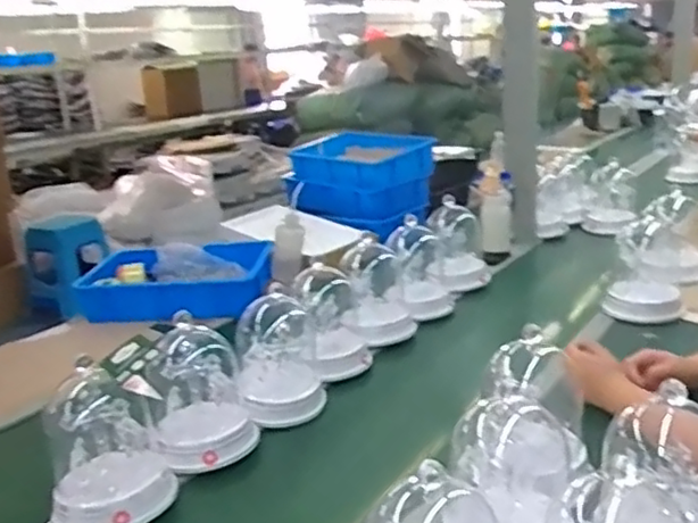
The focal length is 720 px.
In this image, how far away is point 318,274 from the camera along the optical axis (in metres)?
1.316

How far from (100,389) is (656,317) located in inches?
41.44

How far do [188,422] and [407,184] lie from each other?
1.212 meters

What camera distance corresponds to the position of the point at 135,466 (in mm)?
910

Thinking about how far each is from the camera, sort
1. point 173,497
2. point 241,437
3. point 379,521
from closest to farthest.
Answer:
point 379,521
point 173,497
point 241,437

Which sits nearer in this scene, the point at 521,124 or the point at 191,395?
the point at 191,395

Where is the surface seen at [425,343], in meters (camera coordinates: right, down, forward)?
(0.157, 0.169, 1.473)

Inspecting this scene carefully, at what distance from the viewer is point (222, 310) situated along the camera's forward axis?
5.363 ft

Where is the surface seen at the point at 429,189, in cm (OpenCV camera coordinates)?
(24.0, -21.6, 215.1)

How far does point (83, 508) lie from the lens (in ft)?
2.831

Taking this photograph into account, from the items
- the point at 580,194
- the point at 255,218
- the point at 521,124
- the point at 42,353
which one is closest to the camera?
the point at 42,353

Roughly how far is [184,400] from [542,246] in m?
1.265

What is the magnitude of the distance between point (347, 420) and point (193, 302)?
0.589 m

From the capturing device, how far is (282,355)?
113.8cm

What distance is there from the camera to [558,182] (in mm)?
2222

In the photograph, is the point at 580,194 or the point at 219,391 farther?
the point at 580,194

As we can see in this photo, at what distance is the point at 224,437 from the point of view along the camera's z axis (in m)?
1.014

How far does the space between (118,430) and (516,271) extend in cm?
112.5

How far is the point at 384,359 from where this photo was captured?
4.509ft

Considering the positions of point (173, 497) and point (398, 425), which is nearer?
point (173, 497)

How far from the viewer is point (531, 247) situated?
1.978 metres

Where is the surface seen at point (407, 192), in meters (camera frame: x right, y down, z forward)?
(0.171, -0.201, 2.097)

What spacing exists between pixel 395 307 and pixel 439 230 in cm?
35.2
